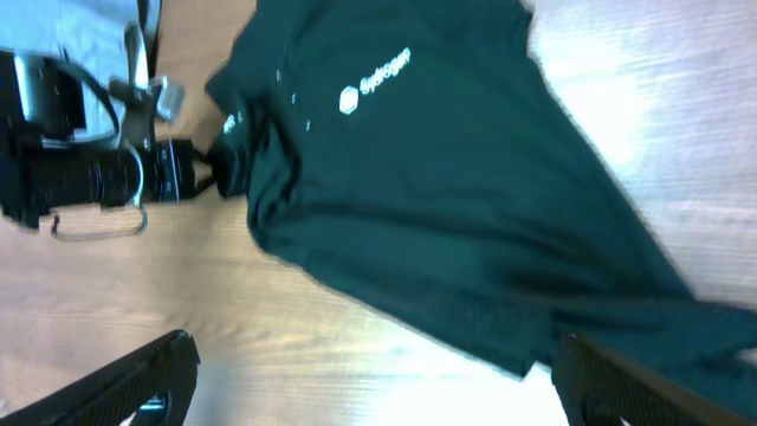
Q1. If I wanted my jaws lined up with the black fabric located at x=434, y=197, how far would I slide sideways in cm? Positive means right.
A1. 6.0

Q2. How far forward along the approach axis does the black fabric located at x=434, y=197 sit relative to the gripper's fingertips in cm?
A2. 30.1

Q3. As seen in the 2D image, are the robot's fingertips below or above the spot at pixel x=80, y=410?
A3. above

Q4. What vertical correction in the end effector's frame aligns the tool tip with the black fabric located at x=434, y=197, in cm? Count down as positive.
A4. 8.2

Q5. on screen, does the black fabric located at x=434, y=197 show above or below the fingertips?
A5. above

